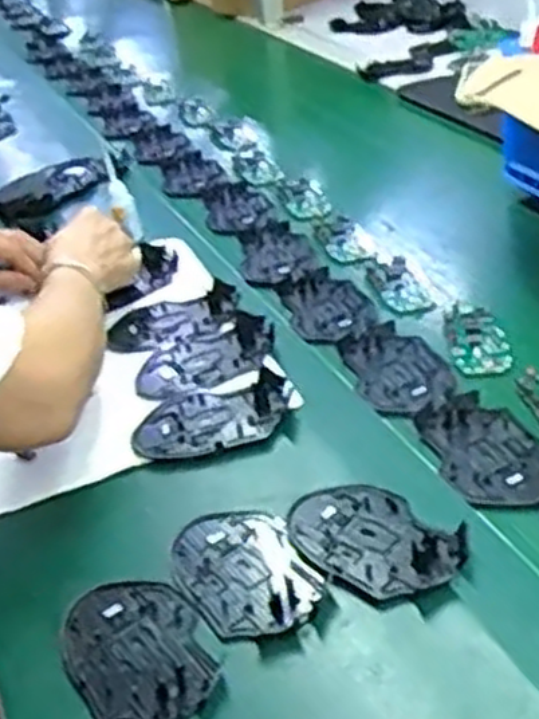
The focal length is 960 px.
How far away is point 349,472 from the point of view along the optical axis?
0.629 meters

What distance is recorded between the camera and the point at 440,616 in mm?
535

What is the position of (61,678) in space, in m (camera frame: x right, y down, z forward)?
(-0.113, 0.173, 0.528)

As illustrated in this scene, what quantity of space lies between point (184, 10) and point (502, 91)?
43.83 inches

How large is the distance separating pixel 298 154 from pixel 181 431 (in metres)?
0.960

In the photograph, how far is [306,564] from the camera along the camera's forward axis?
22.72 inches

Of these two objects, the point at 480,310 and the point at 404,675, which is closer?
the point at 404,675

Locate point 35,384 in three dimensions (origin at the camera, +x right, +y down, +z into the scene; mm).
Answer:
(-143, 15, 591)

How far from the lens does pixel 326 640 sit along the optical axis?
536mm

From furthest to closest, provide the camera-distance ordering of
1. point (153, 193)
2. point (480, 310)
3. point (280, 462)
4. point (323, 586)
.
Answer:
1. point (153, 193)
2. point (480, 310)
3. point (280, 462)
4. point (323, 586)

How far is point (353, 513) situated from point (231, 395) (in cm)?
15.9

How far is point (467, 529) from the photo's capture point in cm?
55.8

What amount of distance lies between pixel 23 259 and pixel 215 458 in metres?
0.349

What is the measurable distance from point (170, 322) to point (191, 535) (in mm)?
256

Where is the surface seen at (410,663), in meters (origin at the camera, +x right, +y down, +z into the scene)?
(0.076, 0.163, 0.512)

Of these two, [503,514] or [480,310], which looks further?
[480,310]

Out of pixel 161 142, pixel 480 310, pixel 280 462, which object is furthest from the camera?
pixel 161 142

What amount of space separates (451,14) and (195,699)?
125.1 cm

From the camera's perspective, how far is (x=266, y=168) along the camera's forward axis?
3.503 ft

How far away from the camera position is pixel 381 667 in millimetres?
511

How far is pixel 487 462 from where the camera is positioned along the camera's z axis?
0.636 m

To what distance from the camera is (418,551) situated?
0.558 meters

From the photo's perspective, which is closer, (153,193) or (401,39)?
(153,193)
